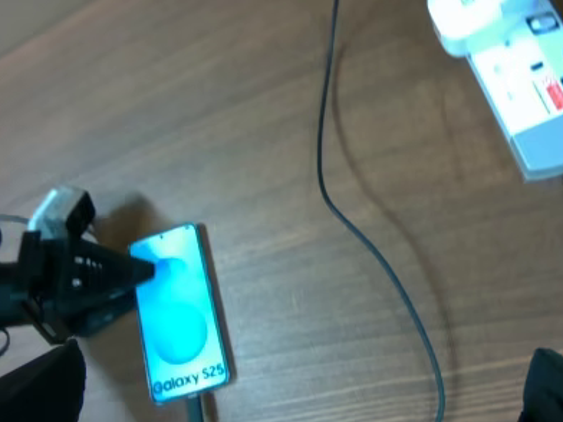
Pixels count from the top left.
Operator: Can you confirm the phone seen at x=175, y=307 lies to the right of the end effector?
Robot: No
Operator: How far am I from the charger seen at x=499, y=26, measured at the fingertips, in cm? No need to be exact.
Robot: 30 centimetres
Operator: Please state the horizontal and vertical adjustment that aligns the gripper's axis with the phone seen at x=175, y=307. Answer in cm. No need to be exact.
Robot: Left by 11 centimetres, down by 18 centimetres
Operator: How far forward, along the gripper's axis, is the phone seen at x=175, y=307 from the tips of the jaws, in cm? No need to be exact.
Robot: 26 centimetres
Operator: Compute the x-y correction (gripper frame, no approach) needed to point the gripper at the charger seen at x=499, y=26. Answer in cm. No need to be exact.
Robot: Right by 13 centimetres, up by 5 centimetres
